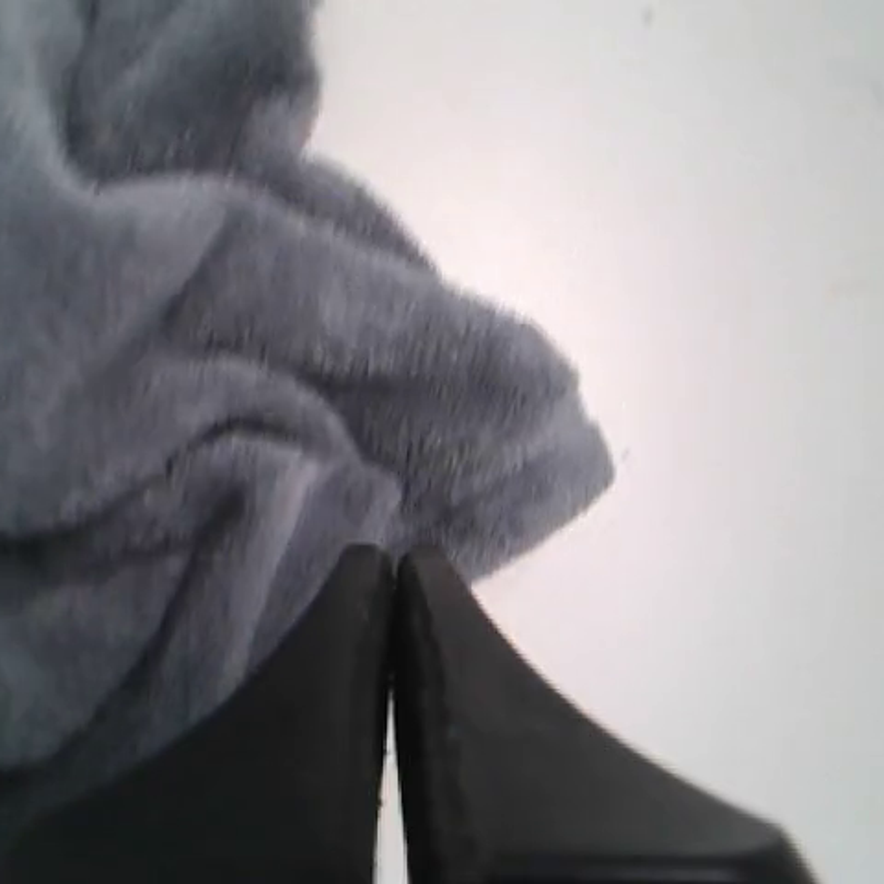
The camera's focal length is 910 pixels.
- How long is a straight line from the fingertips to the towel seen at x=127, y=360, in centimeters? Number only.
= 8.9
